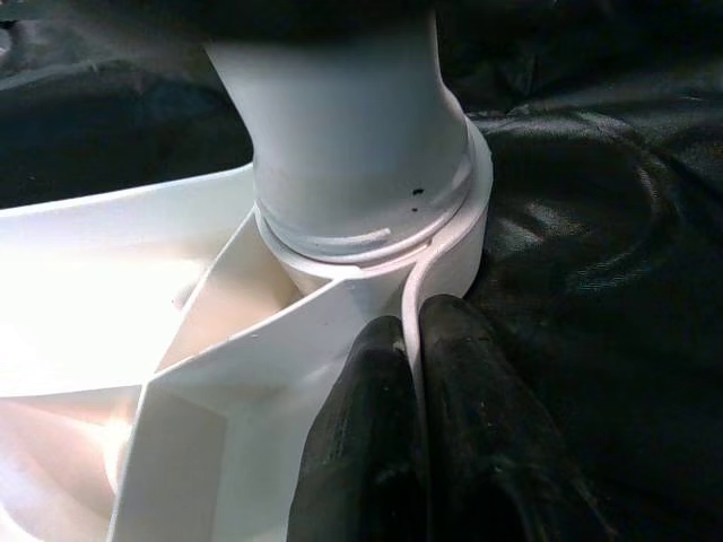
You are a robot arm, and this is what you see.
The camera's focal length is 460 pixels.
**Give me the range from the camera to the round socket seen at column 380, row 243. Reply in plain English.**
From where the picture was taken, the round socket seen at column 380, row 243 is about 9 cm away.

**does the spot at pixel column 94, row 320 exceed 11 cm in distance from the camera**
Yes

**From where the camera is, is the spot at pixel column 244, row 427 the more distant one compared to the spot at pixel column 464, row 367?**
Yes

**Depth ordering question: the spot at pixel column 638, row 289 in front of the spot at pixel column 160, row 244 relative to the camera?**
Yes

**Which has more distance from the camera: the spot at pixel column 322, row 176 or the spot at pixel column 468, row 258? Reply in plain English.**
Comparing how far the spot at pixel column 468, row 258 and the spot at pixel column 322, row 176 are from the camera, the farther is the spot at pixel column 468, row 258.

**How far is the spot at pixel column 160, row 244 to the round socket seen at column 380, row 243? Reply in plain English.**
The segment joining the spot at pixel column 160, row 244 and the round socket seen at column 380, row 243 has a length of 11 cm.

